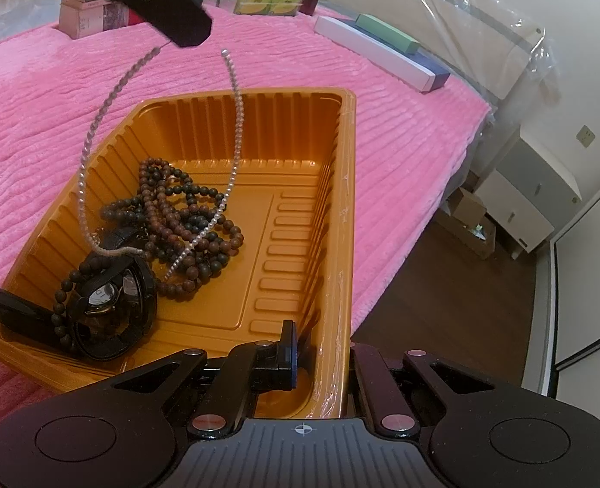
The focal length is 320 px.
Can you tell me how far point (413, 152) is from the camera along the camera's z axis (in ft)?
1.476

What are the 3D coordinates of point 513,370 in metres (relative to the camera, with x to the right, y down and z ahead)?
(0.770, 0.450, 0.911)

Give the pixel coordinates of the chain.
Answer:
(238, 141)

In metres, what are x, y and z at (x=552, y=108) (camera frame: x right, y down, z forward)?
(1.173, -0.645, 1.065)

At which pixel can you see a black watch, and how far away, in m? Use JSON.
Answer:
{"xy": [109, 303], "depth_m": 0.151}

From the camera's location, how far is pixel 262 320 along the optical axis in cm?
17.2

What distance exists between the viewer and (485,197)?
124.8 centimetres

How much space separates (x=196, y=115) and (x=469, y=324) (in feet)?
3.485

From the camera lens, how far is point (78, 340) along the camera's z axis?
0.137m

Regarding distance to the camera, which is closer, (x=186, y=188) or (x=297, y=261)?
(x=297, y=261)

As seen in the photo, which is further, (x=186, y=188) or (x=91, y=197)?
(x=186, y=188)

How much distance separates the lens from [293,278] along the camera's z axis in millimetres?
188

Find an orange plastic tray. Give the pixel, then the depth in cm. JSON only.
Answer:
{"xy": [342, 195], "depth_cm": 14.8}

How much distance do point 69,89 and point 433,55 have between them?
4.773 ft

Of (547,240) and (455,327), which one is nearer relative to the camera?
(455,327)

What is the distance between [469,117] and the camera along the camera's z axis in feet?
2.336

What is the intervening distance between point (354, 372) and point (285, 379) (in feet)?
0.066

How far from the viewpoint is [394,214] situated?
13.46 inches

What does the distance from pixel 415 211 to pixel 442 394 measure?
321 millimetres

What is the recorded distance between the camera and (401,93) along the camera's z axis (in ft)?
1.973
